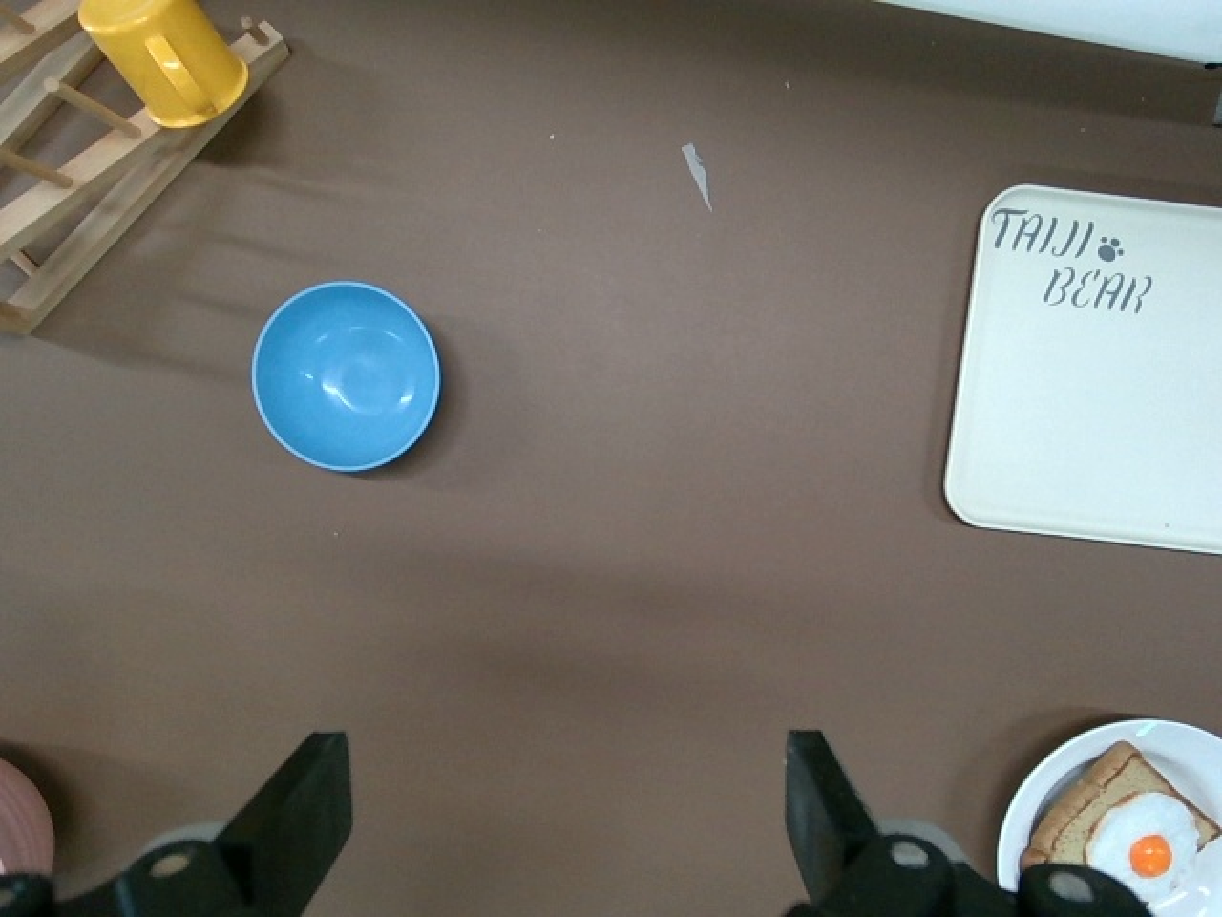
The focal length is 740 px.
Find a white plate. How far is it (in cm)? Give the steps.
Pixel: (1089, 419)
Edges: (1080, 538), (1118, 198)
Apparent size = sqrt((1118 - 1080)**2 + (538 - 198)**2) = 342 px
Real size ~ 26.5 cm
Depth = focal length * real size / apparent size = 740 * 26.5 / 342 = 57.3 cm
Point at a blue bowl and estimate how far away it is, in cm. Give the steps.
Pixel: (346, 371)
Edges: (346, 281), (346, 470)
Apparent size = 470 - 281 = 189 px
Real size ~ 13.5 cm
Depth = focal length * real size / apparent size = 740 * 13.5 / 189 = 52.9 cm
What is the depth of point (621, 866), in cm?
59.2
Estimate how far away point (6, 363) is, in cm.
57.3
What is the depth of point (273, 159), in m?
0.56
